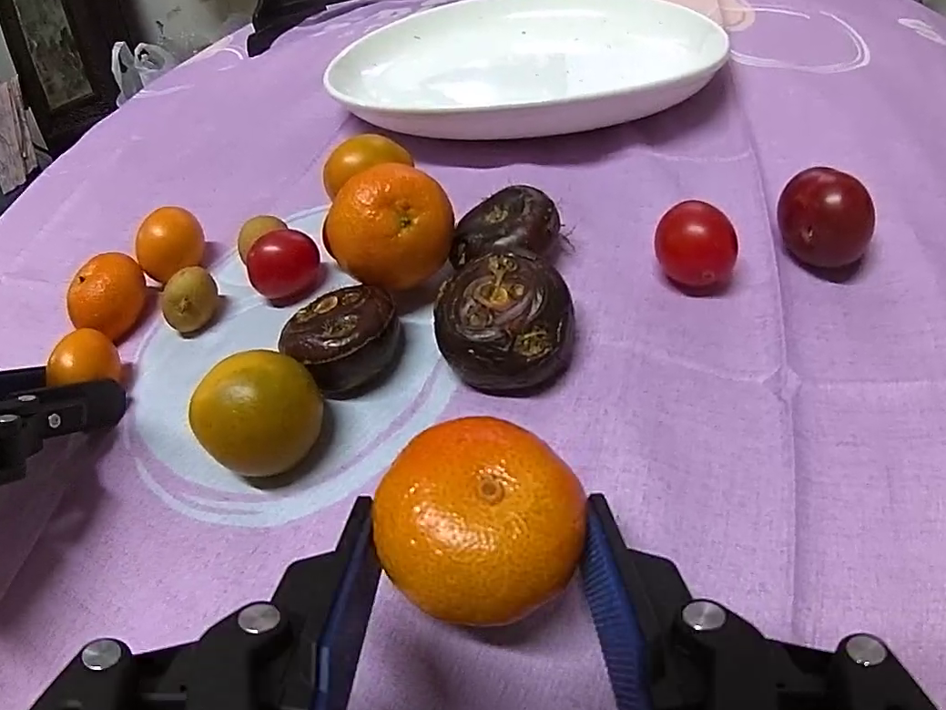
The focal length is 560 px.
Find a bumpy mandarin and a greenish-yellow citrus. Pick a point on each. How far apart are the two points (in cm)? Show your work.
Bumpy mandarin: pixel (481, 518), depth ≈ 9.9 cm
Greenish-yellow citrus: pixel (256, 413), depth ≈ 14.7 cm
Gap across the image ≈ 6.5 cm
Depth gap = 14.7 − 9.9 = 4.8 cm
Distance = √(gap across the image² + depth gap²) = √(6.5² + 4.8²) = 8.1 cm
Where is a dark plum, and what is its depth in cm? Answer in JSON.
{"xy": [827, 217], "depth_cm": 16.7}
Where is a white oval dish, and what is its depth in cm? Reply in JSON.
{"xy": [529, 62], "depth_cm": 34.4}
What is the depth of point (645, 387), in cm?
16.5
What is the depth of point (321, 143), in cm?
31.1
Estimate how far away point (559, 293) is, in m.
0.17
